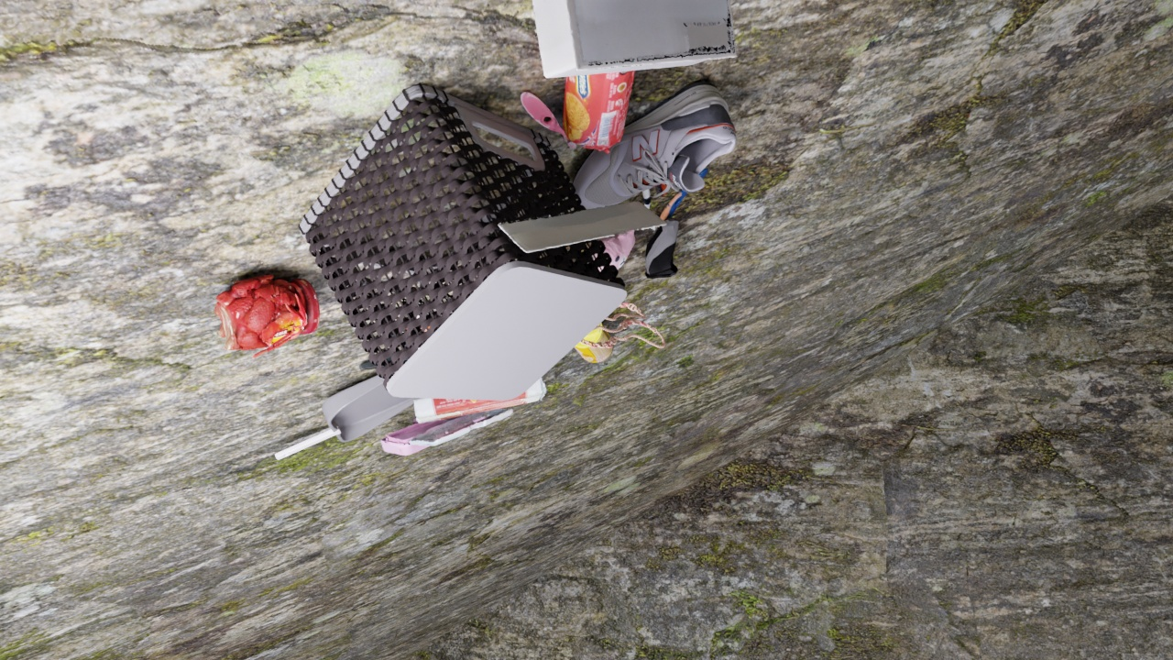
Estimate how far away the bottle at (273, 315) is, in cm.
100.9
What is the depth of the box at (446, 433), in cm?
147.5
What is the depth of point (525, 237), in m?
1.19
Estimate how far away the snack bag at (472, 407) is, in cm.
145.3
